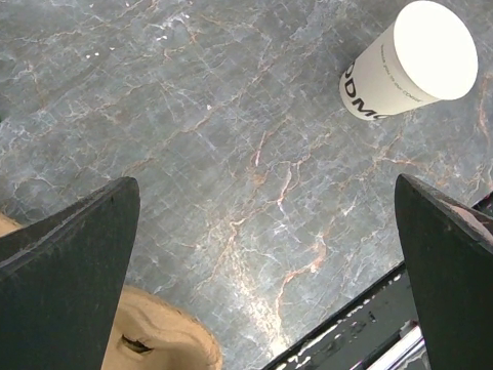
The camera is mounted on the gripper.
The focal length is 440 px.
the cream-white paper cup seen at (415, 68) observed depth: 35 centimetres
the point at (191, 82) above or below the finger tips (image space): above
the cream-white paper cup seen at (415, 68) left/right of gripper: right
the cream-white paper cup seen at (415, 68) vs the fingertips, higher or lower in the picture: higher
